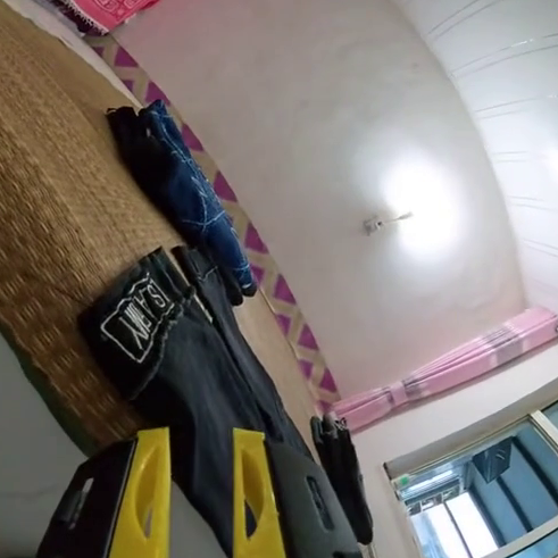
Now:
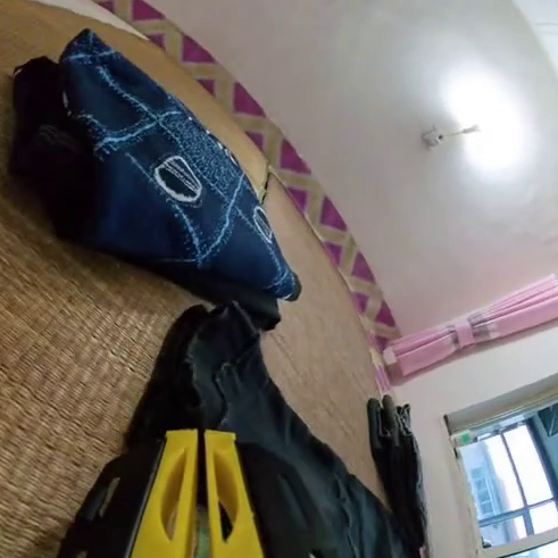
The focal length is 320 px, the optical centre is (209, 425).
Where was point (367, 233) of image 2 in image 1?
[313, 307]
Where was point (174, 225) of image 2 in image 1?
[197, 199]
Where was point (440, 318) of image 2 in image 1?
[376, 382]
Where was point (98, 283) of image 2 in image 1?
[160, 219]
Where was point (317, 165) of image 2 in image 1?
[274, 246]
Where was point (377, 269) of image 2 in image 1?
[321, 339]
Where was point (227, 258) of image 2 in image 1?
[218, 236]
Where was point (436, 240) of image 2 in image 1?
[373, 313]
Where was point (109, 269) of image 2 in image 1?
[163, 218]
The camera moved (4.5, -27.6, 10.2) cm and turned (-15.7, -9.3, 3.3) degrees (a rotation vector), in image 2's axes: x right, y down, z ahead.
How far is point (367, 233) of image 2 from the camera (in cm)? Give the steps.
In image 1: (313, 307)
Lens distortion: too large to triangulate
Depth ~ 161.4 cm
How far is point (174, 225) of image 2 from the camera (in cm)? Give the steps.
In image 1: (197, 199)
Lens distortion: too large to triangulate
Depth ~ 19.7 cm
